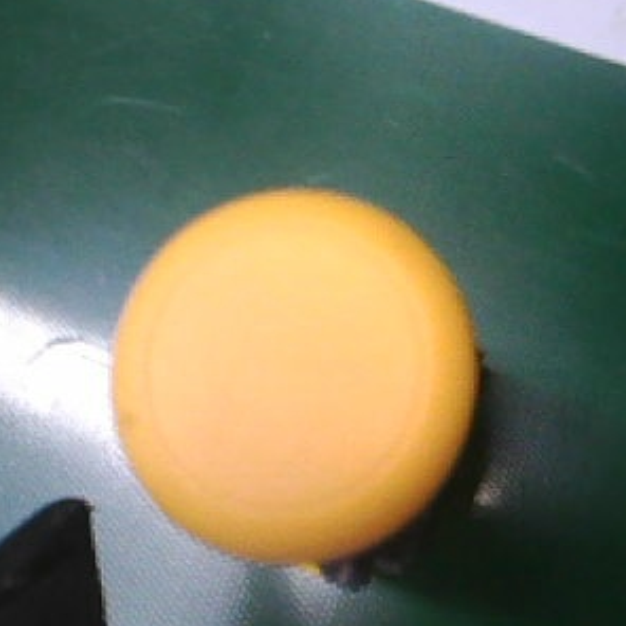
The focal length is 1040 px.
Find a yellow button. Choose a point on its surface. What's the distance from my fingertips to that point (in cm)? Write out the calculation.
Where the fingertips would meet: at (442, 570), depth: about 11.7 cm
Yellow button: at (299, 362), depth: about 10.9 cm
Forward = object depth - fingertip depth = 10.9 - 11.7 = -0.8 cm
Right of the fingertips: about -1.5 cm
Down from the fingertips: about -2.4 cm
Total distance = sqrt(forward^2 + right^2 + down^2) = sqrt((-0.8)^2 + (-1.5)^2 + (-2.4)^2) = 2.9 cm
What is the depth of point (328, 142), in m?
0.191
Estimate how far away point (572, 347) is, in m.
0.179
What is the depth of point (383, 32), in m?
0.196
